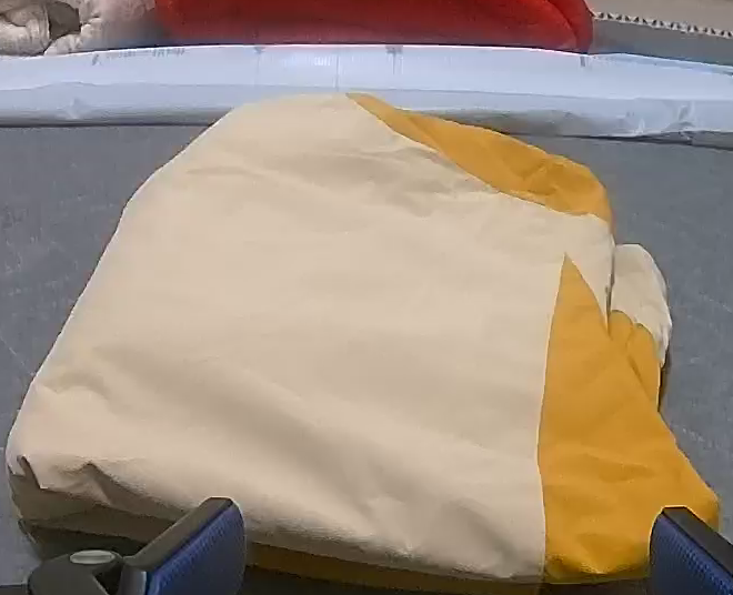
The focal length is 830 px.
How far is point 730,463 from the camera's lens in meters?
0.42

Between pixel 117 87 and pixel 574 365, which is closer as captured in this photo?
pixel 574 365

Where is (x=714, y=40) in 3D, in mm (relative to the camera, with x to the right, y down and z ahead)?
(607, -462, 1330)

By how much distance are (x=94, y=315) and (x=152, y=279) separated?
0.04 m

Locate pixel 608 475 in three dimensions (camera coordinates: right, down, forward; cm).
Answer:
(10.6, 7.9, 35.0)

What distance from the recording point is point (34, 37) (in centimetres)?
108.3

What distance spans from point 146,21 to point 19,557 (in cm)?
90.8

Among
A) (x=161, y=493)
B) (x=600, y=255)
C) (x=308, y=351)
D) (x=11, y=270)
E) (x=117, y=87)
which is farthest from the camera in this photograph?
(x=117, y=87)

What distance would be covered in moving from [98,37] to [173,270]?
2.481 ft

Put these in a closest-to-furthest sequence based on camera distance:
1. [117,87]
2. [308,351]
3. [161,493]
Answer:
[161,493], [308,351], [117,87]

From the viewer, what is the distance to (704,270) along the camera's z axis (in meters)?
0.62

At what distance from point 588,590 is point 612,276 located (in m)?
0.23

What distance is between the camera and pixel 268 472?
1.112 feet

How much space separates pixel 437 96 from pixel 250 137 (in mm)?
400

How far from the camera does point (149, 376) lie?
0.38m

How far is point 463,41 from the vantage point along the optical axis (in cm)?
103.6

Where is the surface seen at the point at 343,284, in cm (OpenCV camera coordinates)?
(-1.2, -0.7, 44.2)

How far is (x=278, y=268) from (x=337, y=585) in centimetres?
17.4

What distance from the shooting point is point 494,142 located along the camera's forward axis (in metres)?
0.59

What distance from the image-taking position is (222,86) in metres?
0.95

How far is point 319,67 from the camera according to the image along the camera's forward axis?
97.8 centimetres

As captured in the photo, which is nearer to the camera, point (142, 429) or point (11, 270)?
point (142, 429)

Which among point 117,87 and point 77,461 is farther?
point 117,87
